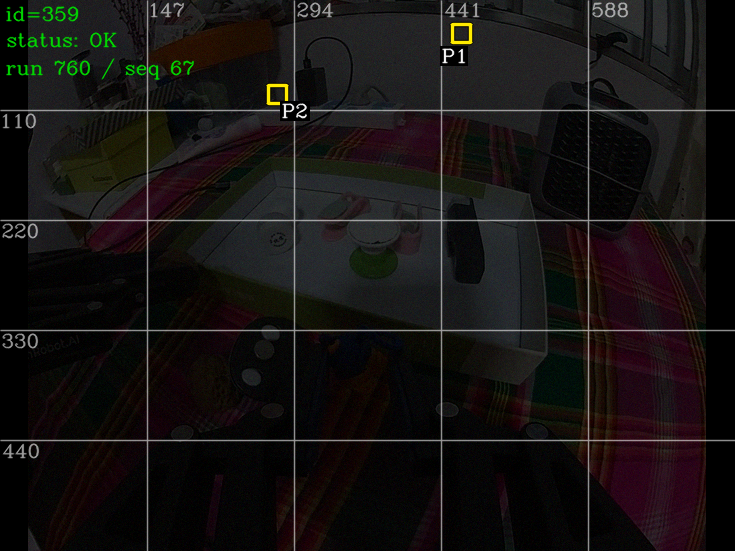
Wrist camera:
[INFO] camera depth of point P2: 609 mm
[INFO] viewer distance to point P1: 392 mm
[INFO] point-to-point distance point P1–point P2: 446 mm
